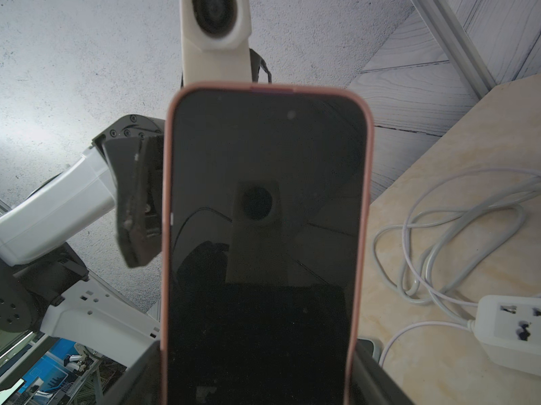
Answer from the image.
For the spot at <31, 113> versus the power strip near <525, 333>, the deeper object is the spot at <31, 113>.
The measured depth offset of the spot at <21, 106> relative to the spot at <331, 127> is 503 millimeters.
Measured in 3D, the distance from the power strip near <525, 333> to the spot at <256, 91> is 274 millimeters.
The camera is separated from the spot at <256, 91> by 65 millimeters.
